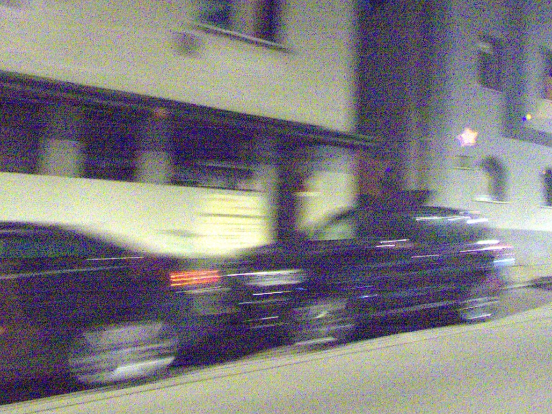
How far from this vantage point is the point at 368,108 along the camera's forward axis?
48.5 feet

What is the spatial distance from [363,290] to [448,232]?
2.08 meters

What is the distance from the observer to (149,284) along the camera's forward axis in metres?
4.43

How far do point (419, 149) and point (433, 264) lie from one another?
23.4 ft

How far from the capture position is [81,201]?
7.62m

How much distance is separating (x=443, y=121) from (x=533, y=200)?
4.46 meters

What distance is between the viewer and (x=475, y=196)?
1306 centimetres

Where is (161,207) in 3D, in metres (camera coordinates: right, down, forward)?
(-2.05, 0.01, 8.30)

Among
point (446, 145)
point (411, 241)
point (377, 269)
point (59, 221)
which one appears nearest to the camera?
point (377, 269)

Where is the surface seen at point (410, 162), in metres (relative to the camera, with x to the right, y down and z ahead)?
(3.84, -1.23, 13.16)

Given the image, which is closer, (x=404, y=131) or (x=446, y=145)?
(x=446, y=145)

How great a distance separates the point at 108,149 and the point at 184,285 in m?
11.2

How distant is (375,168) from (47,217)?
32.1 feet

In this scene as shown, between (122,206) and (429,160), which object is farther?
(429,160)

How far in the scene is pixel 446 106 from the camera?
1221cm

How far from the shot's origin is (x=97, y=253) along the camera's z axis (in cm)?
430

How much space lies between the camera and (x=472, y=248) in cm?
674

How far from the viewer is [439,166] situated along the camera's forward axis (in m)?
12.2

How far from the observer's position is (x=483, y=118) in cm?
1298

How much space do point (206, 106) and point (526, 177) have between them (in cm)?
1039

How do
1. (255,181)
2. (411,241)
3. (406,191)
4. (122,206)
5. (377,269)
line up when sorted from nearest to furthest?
(377,269) < (411,241) < (122,206) < (255,181) < (406,191)

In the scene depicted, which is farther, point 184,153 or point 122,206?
point 184,153

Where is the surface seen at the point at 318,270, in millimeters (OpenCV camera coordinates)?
(506, 708, 5389)
